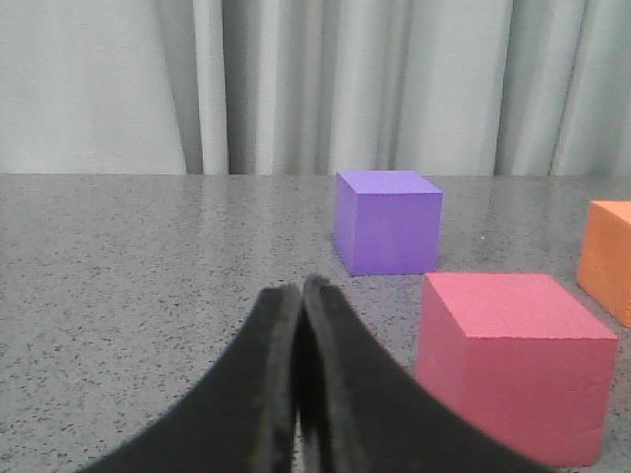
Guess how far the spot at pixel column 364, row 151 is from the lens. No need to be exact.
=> 68 centimeters.
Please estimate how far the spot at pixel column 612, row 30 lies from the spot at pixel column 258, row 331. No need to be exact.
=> 71 centimeters.
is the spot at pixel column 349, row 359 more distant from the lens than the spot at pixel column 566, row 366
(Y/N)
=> N.
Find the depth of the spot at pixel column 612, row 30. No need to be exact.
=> 67 centimeters.
